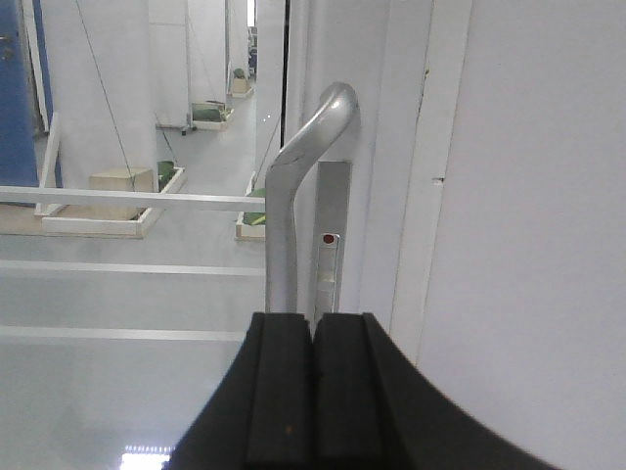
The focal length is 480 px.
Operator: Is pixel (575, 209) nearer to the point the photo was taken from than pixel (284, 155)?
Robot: No
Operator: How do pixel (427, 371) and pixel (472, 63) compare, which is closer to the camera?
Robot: Pixel (472, 63)
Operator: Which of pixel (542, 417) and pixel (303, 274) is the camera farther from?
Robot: Pixel (542, 417)
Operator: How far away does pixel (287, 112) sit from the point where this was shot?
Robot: 41.9 centimeters
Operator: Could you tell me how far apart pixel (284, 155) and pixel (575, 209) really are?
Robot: 25.4 centimeters
